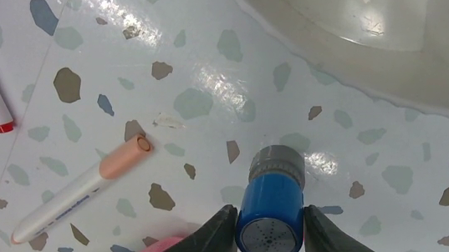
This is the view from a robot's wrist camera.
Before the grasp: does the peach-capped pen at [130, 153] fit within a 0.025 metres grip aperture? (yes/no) Yes.
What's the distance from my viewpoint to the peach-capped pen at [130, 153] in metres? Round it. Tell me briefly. Approximately 0.17 metres.
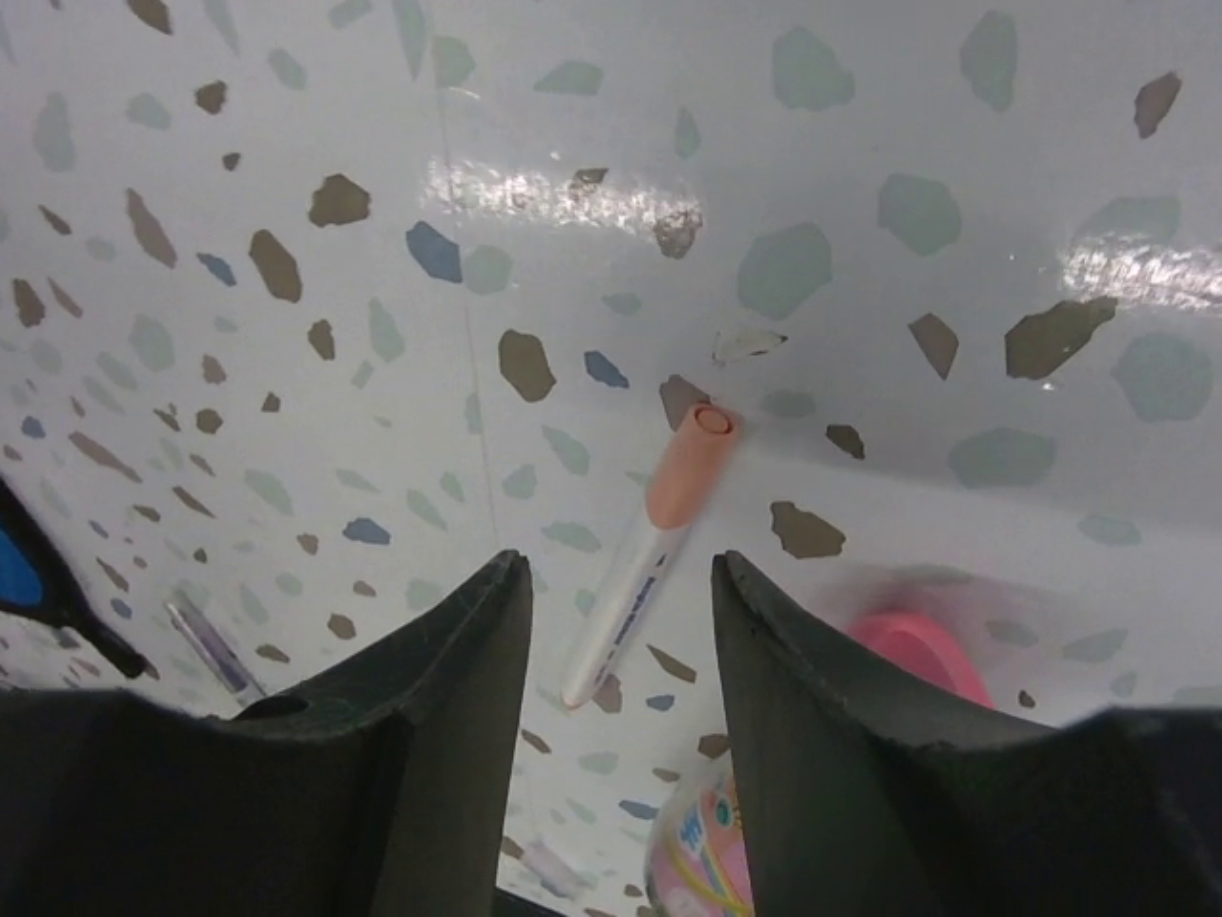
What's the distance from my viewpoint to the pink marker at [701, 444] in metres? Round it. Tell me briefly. Approximately 0.17 metres.
